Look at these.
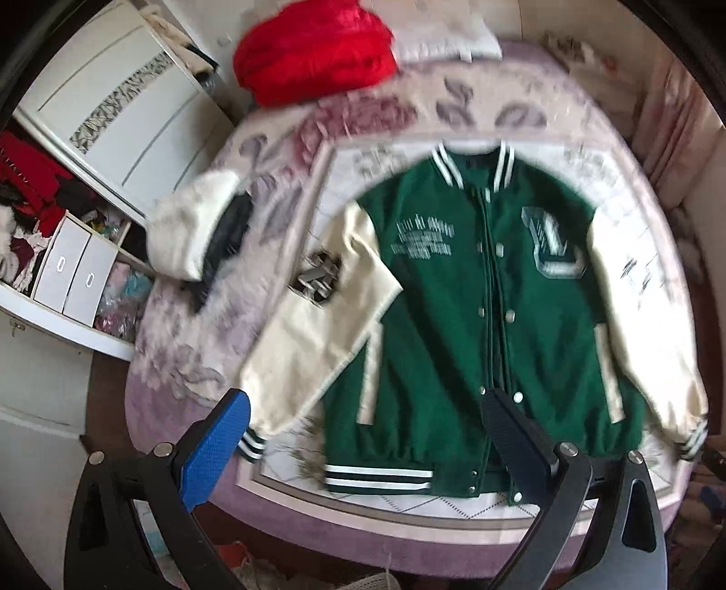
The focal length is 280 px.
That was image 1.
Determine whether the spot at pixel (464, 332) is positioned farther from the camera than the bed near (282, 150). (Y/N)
N

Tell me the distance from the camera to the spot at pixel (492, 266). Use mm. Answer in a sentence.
That's 403 mm.

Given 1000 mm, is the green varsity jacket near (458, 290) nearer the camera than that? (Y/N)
Y

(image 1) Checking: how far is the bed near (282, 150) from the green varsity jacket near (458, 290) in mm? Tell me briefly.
Roughly 695 mm.

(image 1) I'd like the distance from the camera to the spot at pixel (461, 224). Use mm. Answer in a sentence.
The depth is 447 mm.

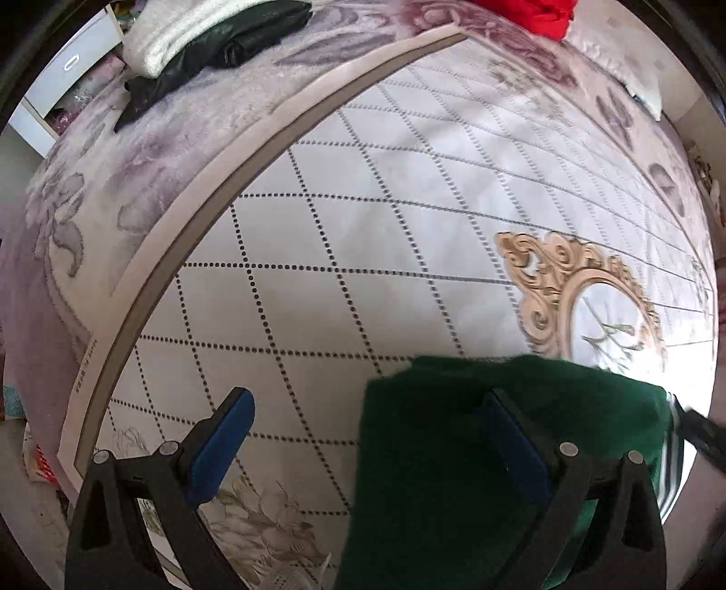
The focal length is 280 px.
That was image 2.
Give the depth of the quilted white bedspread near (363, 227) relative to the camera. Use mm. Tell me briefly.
Approximately 185 mm.

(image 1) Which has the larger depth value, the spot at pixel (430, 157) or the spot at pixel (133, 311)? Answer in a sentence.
The spot at pixel (133, 311) is more distant.

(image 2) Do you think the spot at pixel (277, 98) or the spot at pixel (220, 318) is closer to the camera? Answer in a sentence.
Pretty sure it's the spot at pixel (220, 318).

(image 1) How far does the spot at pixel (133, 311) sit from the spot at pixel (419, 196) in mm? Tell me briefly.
~1519 mm

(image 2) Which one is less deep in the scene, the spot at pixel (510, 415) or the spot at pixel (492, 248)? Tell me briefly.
The spot at pixel (510, 415), I think.

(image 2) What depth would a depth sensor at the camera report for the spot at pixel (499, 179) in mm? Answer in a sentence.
The camera is 203 mm from the spot at pixel (499, 179).

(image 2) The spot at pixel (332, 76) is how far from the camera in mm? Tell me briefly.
220 mm from the camera.

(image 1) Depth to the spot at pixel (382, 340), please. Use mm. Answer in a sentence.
I'd say 425 mm.

